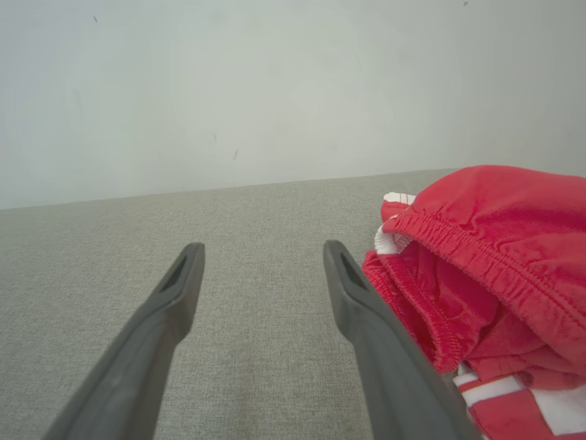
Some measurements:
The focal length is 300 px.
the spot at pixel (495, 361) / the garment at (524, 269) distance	5.2 centimetres
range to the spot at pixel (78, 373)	18.0 centimetres
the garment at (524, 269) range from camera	13.4 centimetres
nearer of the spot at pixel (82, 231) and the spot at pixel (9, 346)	the spot at pixel (9, 346)
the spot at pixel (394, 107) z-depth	51.7 centimetres
